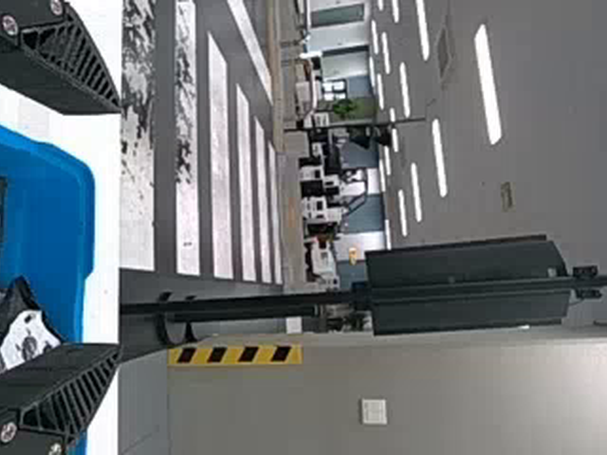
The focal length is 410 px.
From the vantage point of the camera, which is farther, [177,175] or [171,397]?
[177,175]

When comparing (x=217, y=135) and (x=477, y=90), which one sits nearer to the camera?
(x=217, y=135)

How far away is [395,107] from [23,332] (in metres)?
7.22

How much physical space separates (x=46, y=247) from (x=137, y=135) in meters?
1.98

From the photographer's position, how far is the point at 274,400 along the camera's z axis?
2.24 meters

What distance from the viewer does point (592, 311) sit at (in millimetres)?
2684

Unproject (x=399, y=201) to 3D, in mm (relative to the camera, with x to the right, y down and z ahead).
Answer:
(1586, -431, 7054)

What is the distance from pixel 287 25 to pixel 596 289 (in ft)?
22.35

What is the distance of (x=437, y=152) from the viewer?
5.60 meters

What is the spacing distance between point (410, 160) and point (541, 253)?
5376mm

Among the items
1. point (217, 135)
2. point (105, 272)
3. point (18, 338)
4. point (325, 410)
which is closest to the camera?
point (18, 338)

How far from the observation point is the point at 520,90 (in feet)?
11.84

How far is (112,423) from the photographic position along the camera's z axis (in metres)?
0.56

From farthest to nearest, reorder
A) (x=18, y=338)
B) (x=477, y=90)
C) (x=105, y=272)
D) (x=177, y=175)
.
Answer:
(x=477, y=90) > (x=177, y=175) > (x=105, y=272) > (x=18, y=338)

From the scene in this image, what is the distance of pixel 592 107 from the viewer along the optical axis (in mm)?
2734

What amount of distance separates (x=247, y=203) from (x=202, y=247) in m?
1.62

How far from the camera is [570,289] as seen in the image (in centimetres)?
149.8

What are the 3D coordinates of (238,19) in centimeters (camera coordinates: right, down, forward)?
(-79.6, -251.2, 489.6)

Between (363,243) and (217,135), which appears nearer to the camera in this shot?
(217,135)

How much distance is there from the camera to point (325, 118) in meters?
7.39

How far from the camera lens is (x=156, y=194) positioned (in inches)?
93.58

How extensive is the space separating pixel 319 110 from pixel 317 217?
6.235 ft

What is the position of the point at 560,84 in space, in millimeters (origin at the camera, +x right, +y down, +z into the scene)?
(1829, -1027, 3072)
